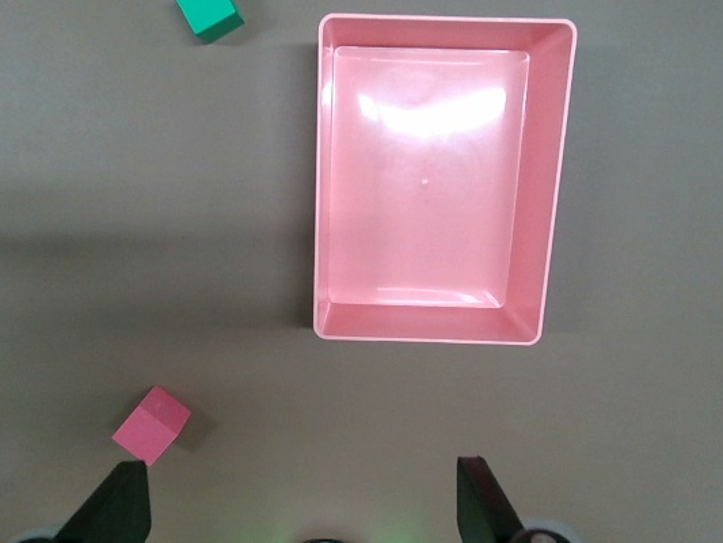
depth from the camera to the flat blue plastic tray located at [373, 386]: No flat blue plastic tray visible.
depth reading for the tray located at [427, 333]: 0.583 metres.
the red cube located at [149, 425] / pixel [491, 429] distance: 0.437 metres.
